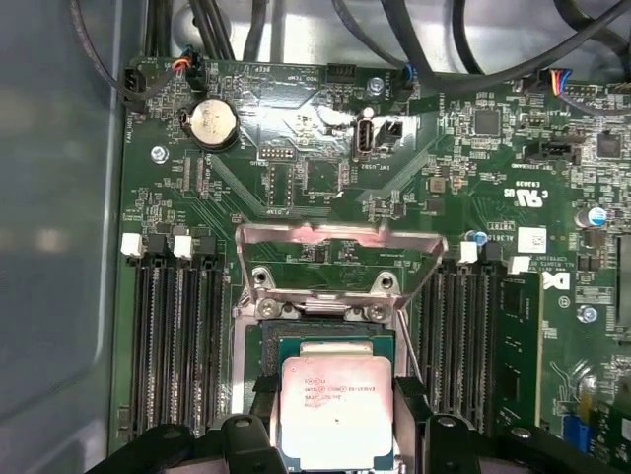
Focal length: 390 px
- I need the actual distance from the open socket at <271, 348> to the cpu at <339, 410>, not the on-screen one. (Unit: centimetres) Reply in plain English.
- About 3.8 cm, straight-line.
- distance camera the open socket at <271, 348>
(Unit: centimetres) Reply in plain English.
- It's 16.3 cm away.
- Tell me the distance from the camera to the cpu at <339, 410>. (Unit: centimetres) Reply in plain English.
- Around 14.4 cm.
- Distance of the point at <77, 140> from the lens? (Unit: centimetres) Reply in plain English.
- Its depth is about 14.1 cm.
- I want to know how far the point at <581, 428> is from the camera. (Unit: centimetres) Reply in plain English.
- I'd estimate 16.6 cm.
- Could you check which is nearer to the camera, the point at <360, 129> or the point at <36, 62>? Reply in plain English.
- Closer: the point at <36, 62>
- How far away from the viewer does the point at <125, 327> sit? (Unit: centimetres) Reply in plain English.
- That's 16.8 cm.
- Let me know the depth of the point at <480, 166>. (Unit: centimetres) Reply in plain English.
- 17.7 cm, roughly.
